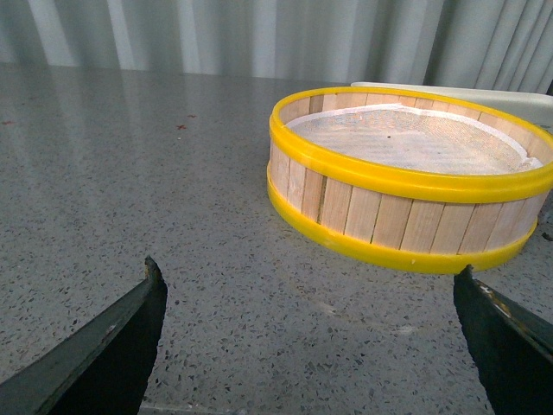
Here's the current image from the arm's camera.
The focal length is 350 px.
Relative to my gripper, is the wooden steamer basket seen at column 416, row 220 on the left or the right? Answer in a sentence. Relative to the gripper, the wooden steamer basket seen at column 416, row 220 is on the right.
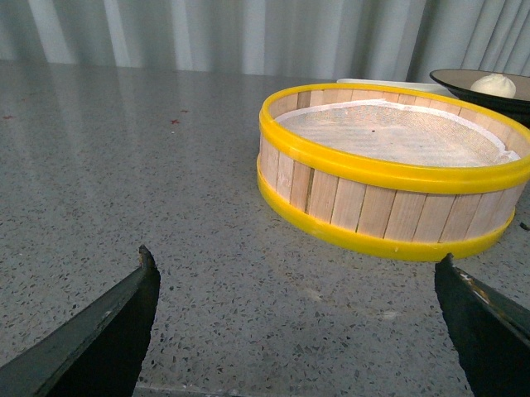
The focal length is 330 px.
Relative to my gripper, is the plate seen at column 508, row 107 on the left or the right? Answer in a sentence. Relative to the gripper, the plate seen at column 508, row 107 is on the right.
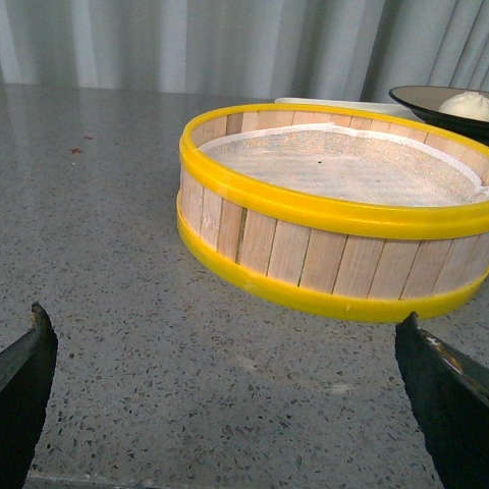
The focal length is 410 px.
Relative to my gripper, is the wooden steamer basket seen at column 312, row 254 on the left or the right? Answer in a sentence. Relative to the gripper, the wooden steamer basket seen at column 312, row 254 is on the right.
